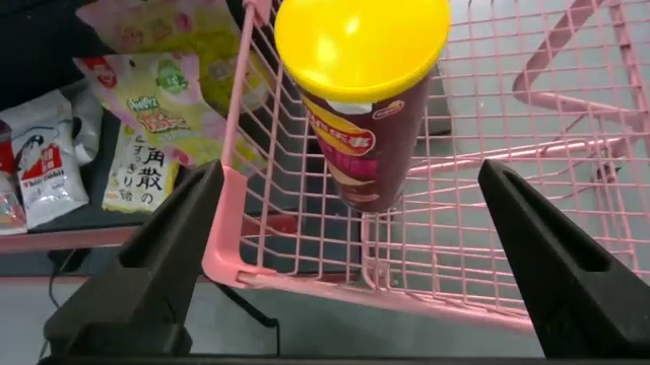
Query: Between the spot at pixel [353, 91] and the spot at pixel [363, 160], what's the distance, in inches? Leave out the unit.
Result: 2.7
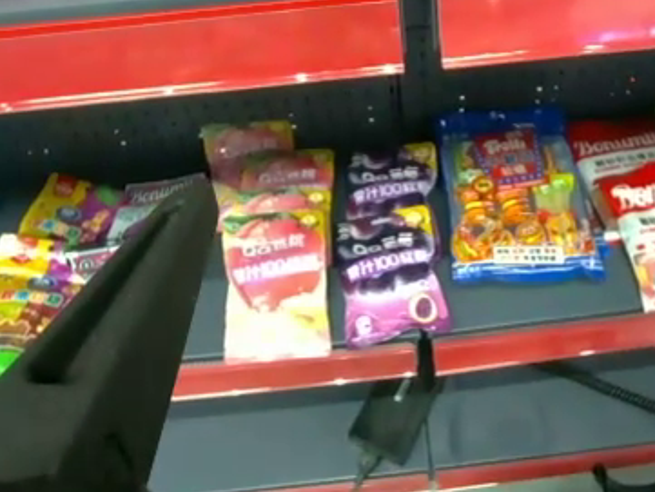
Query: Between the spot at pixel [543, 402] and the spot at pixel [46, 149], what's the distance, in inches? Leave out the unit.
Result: 31.9
